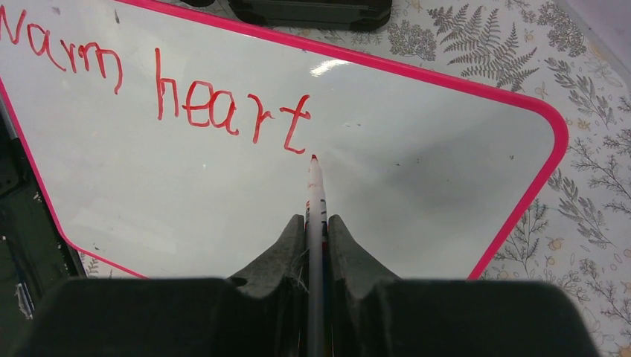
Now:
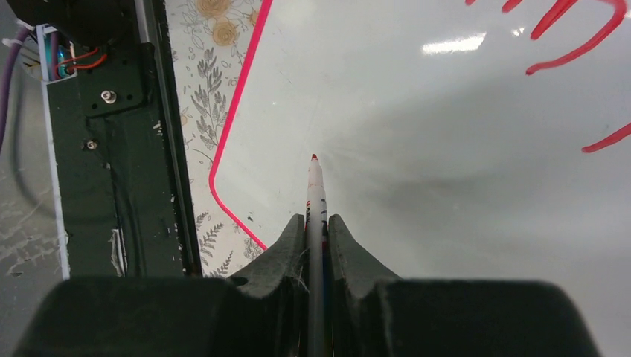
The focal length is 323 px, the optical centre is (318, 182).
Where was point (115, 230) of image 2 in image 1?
[19, 285]
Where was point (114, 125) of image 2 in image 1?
[3, 206]
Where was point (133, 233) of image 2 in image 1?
[35, 282]
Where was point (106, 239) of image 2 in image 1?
[12, 293]
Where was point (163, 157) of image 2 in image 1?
[45, 217]
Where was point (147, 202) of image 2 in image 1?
[41, 255]
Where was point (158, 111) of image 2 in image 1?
[34, 185]
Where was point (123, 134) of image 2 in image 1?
[11, 211]
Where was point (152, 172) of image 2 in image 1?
[39, 231]
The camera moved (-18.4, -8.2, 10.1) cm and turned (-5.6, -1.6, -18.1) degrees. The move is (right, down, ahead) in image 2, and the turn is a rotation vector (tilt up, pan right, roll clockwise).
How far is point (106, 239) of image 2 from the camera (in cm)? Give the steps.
Same point in image 1: (12, 293)
Lens distortion: small
Without the rotation = (12, 293) rotated by (5.6, 1.6, 18.1) degrees = (19, 163)
Parallax in x = 19 - 106 = -87 px
Pixels from centre = 19 - 318 = -299 px
Depth = (focal length * move right - pixels from centre * move ahead) / parallax = (323 * (-18.4) - (-299) * 10.1) / (-87) = (-5943.2 - (-3019.9)) / (-87) = -2923.3 / (-87) = 33.6 cm
